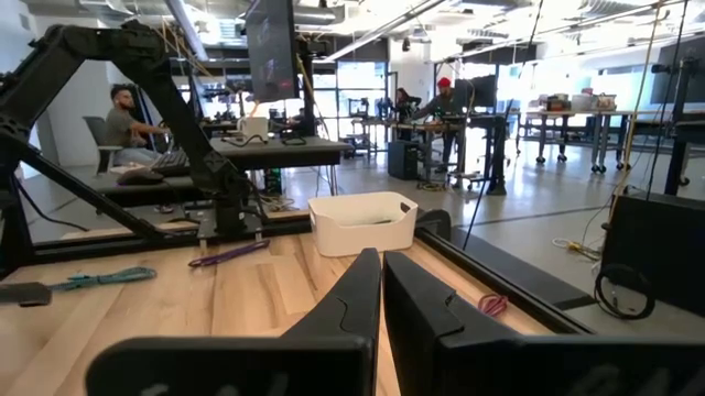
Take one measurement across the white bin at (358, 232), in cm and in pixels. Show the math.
Physical span ≈ 19.3 cm
Edges: (312, 228), (416, 218)
Span in the image = √((416 - 312)² + (228 - 218)²) = 104 px
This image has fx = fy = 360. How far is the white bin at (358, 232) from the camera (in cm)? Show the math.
Distance = focal length · physical span / span in the image = 360 · 19.3 / 104 = 66.8 cm
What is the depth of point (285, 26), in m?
0.991
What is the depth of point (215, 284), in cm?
55.2
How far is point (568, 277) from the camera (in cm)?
221.2
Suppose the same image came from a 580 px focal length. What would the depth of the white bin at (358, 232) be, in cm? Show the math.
Distance = focal length · physical span / span in the image = 580 · 19.3 / 104 = 107.6 cm
